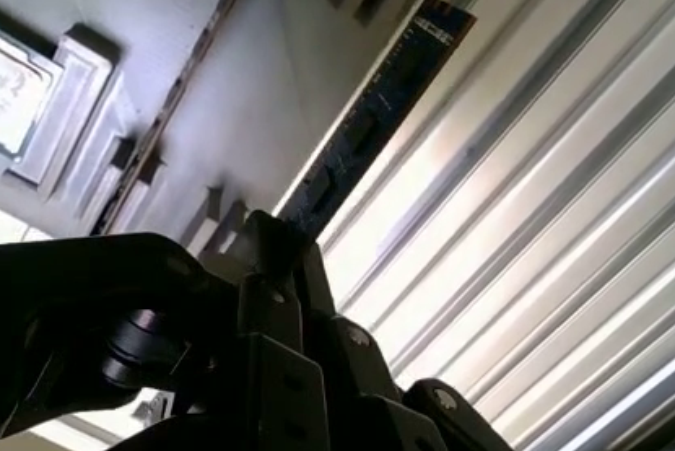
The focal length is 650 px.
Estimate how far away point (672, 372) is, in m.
0.282
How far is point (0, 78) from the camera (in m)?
0.205
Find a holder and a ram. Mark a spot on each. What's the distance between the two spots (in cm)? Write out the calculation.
Holder: pixel (77, 95), depth: about 20.9 cm
Ram: pixel (374, 122), depth: about 13.8 cm
Difference in the image plane: about 8.7 cm
Depth difference = 20.9 - 13.8 = 7.1 cm
Distance = sqrt(difference in the image plane^2 + depth difference^2) = sqrt(8.7^2 + 7.1^2) = 11.2 cm
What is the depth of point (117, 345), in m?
0.106
